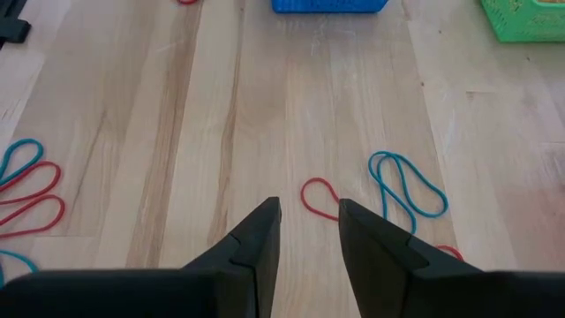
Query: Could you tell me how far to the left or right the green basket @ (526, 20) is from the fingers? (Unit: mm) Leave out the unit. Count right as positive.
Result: 238
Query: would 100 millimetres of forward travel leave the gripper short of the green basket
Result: yes
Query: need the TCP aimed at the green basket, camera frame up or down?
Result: up
